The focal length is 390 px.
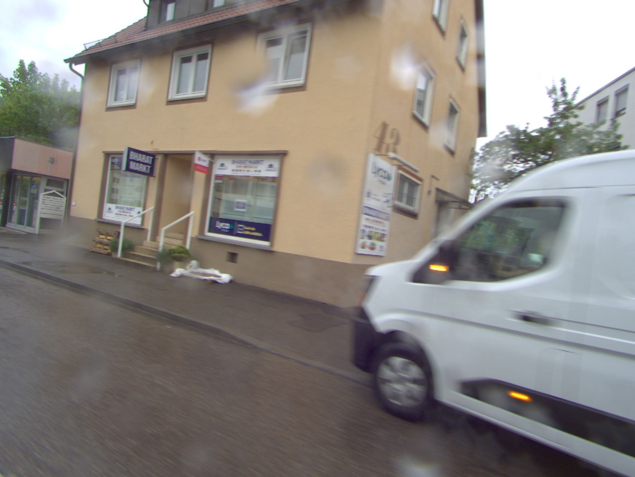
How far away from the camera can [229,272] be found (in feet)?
35.5

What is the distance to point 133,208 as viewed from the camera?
1381cm

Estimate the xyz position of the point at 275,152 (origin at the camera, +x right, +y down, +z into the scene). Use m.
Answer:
(-1.06, -2.10, 10.03)

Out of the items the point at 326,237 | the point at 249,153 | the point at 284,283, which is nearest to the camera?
the point at 326,237

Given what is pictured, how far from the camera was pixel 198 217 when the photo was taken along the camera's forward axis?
38.5 feet

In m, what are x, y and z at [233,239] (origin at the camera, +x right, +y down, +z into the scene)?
(-2.29, 0.02, 10.90)

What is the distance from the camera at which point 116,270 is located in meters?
11.0

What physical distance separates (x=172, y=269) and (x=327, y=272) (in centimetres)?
463

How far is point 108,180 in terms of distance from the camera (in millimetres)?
14783

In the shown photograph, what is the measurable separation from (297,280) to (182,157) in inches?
235

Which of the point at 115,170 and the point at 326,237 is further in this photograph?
the point at 115,170

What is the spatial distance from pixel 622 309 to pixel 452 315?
122 centimetres

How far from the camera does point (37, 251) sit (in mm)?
13321

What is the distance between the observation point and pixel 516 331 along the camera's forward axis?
2.92 meters

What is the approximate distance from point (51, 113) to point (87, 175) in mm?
21400

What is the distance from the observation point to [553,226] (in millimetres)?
2955

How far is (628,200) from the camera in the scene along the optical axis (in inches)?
102

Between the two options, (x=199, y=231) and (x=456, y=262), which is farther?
(x=199, y=231)

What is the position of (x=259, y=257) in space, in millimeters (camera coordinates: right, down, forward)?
(-1475, 477, 10203)

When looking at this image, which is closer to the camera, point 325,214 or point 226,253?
point 325,214

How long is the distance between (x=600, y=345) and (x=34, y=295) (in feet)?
27.5

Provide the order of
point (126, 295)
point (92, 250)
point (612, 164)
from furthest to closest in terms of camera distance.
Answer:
1. point (92, 250)
2. point (126, 295)
3. point (612, 164)

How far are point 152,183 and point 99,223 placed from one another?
3316 mm
